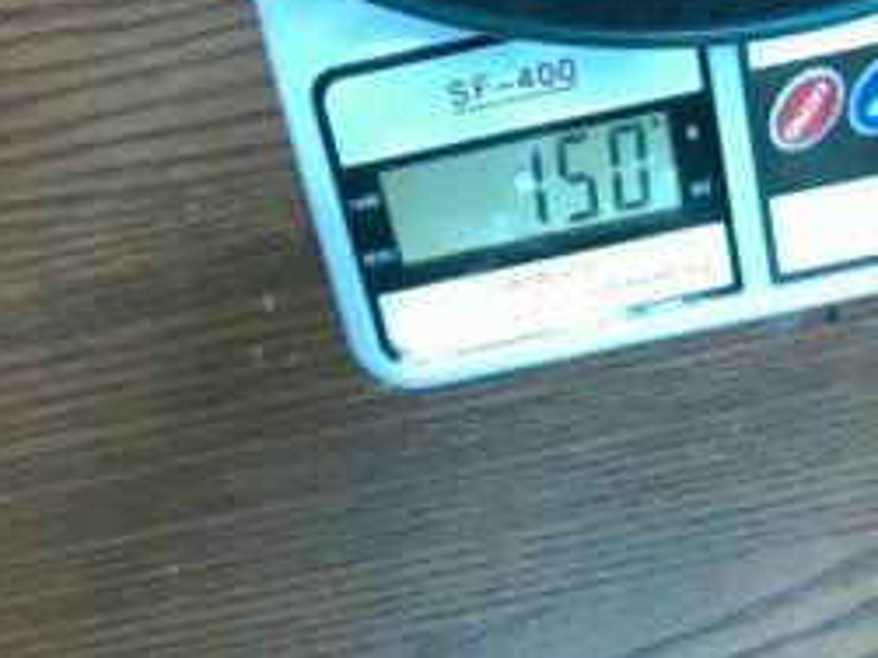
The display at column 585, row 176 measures 2cm across.
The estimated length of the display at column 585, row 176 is 5cm.
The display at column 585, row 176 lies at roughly 20cm from the camera.
